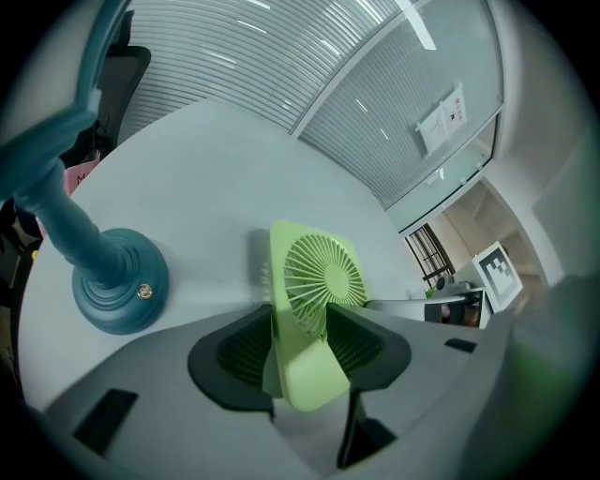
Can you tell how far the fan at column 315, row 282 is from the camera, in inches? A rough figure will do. About 4 inches from the camera.
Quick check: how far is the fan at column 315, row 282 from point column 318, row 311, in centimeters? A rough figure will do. Estimated: 2 centimeters.
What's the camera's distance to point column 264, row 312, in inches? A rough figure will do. Roughly 3 inches from the viewpoint.
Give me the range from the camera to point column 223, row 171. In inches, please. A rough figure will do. Looks like 7 inches.
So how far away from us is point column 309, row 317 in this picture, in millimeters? Roughly 100 millimeters.
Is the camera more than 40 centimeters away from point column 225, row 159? no
